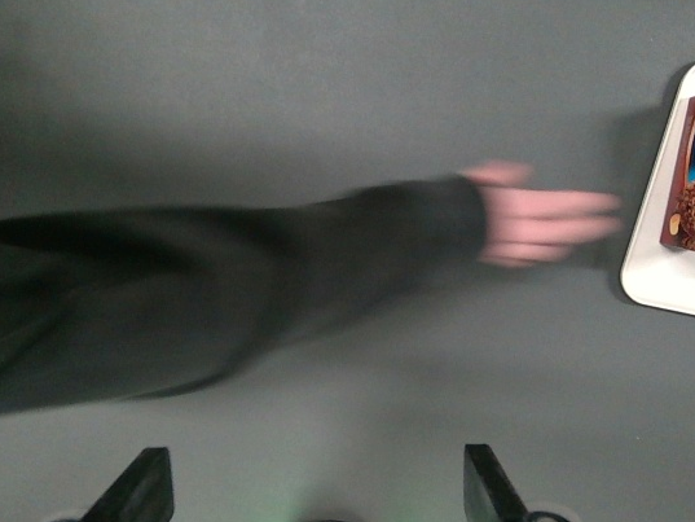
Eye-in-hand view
### Going by depth from the camera, is the spot at pixel x=506, y=74 the nearer one relative to the spot at pixel x=443, y=209?
No.

### Distance between the tray located at x=671, y=280 and the spot at pixel x=506, y=74 please
28.9 cm.

### Where along the depth axis is the tray located at x=671, y=280, counting from the camera?
54.7 cm.

### camera to the spot at pixel x=293, y=465 distance pls
63.8 cm.

### Nearer to camera: the spot at pixel x=660, y=499, or the spot at pixel x=539, y=17?
The spot at pixel x=539, y=17.

### Quick one: depth of the spot at pixel x=625, y=178?
52.8 cm.

### distance from camera to the spot at pixel x=57, y=191?
56.8 cm.

